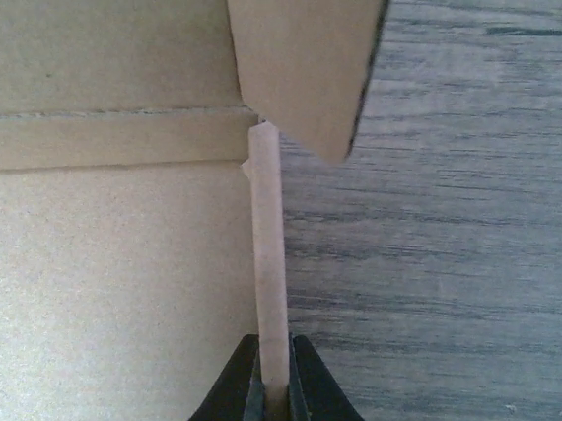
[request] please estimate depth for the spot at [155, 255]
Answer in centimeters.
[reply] 10.2 centimetres
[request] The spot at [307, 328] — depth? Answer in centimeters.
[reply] 10.1 centimetres
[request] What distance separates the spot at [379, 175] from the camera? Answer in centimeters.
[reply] 10.5 centimetres
